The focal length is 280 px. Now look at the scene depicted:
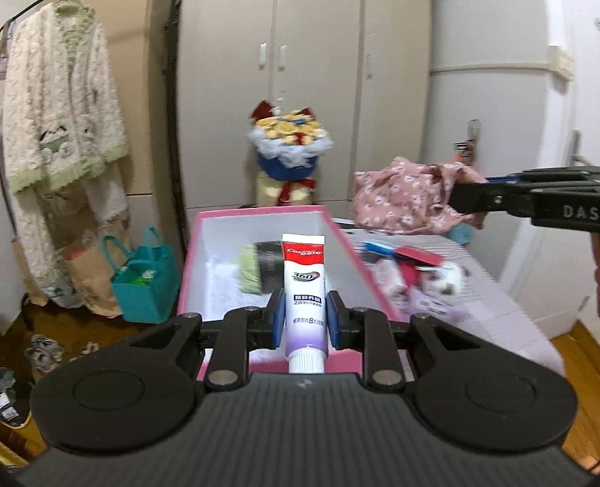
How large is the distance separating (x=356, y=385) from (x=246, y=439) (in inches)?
1.11

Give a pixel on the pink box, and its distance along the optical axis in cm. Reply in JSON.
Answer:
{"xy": [351, 259], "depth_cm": 35.0}

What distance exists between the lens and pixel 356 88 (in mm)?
1013

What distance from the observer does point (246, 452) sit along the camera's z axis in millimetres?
36

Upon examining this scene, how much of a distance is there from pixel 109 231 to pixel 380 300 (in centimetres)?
110.2

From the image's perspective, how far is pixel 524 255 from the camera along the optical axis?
712 mm

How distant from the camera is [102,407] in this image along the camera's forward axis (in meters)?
0.04

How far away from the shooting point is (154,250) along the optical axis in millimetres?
1035

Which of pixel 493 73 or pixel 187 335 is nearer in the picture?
pixel 187 335

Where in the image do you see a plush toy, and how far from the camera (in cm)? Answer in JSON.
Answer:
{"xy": [446, 279], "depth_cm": 40.0}

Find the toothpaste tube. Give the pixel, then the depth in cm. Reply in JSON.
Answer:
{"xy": [304, 296], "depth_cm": 15.4}

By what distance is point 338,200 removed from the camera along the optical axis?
122.7 cm

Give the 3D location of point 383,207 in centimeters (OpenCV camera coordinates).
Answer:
(5.0, -1.4, 16.7)

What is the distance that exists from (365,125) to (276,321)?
1123 mm

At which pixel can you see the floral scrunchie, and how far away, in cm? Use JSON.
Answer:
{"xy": [401, 199], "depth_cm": 16.2}

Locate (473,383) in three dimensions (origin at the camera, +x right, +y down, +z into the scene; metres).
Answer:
(0.041, 0.036, 0.050)

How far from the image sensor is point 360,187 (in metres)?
0.18

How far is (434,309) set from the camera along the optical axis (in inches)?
15.47

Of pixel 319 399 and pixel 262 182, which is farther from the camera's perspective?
pixel 262 182

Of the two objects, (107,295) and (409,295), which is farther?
(107,295)

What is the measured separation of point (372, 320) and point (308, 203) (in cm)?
88.5
